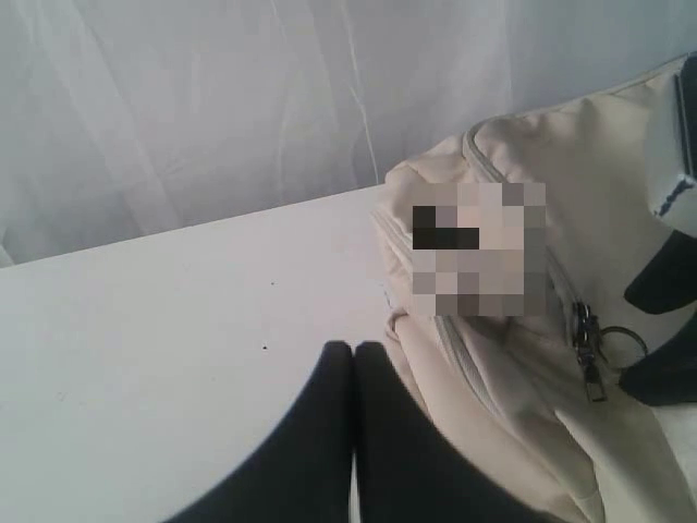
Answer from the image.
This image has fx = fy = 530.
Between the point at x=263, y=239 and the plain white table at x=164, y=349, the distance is 20.1 cm.
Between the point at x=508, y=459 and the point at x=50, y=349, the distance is 48.0 cm.
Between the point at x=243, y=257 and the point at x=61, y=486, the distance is 31.1 cm.
